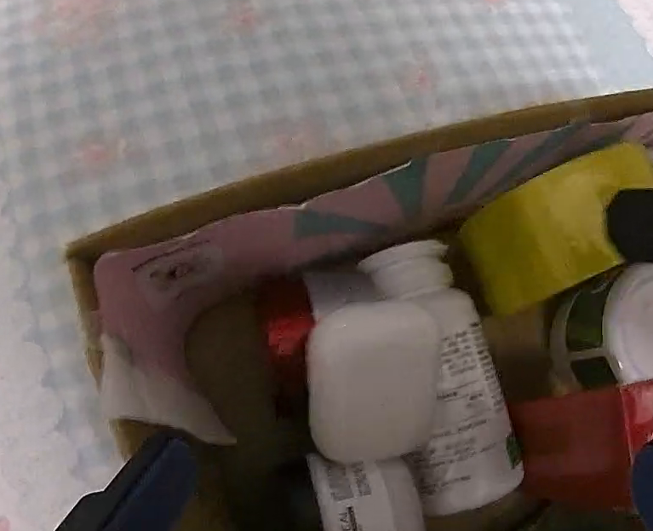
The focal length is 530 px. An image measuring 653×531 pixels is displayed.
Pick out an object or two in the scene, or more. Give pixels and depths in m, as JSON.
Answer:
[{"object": "yellow tape roll", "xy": [542, 247], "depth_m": 0.185}, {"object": "white bottle", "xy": [470, 418], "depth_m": 0.174}, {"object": "white rounded case", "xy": [372, 388], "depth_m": 0.167}, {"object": "red carton", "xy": [610, 443], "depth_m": 0.139}]

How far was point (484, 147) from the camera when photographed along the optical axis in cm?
15.4

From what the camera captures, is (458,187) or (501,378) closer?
(458,187)

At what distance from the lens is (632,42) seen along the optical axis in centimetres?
28.9

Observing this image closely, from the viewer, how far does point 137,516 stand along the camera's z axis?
8.6cm

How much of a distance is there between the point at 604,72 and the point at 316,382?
258 mm

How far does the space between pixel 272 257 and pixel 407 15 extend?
0.170 m

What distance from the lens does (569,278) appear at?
0.587 ft

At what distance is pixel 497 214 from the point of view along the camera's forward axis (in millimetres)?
199

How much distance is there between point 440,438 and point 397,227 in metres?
0.079

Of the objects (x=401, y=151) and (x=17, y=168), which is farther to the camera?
(x=17, y=168)

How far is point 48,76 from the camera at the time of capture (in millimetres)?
225

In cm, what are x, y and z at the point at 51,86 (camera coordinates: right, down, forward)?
(-13.9, -8.8, 22.4)

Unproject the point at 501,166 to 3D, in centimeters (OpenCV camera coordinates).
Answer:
(6.1, -3.6, 17.5)

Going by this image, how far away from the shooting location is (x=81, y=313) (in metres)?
0.117

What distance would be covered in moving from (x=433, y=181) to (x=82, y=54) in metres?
0.191

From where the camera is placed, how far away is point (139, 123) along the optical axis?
226 millimetres

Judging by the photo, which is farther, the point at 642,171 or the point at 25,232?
the point at 25,232
